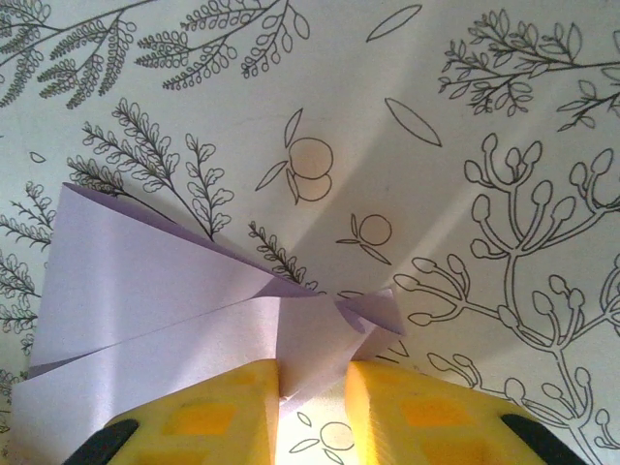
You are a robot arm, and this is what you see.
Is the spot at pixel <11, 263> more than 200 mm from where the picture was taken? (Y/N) N.
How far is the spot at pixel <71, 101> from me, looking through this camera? 87 mm.
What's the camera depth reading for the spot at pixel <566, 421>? 83 mm.
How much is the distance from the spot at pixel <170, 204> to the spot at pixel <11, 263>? 53 mm.
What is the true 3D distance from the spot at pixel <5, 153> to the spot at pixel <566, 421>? 148 mm.
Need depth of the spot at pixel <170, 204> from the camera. 89 mm.
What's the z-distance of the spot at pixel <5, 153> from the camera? 94 mm.
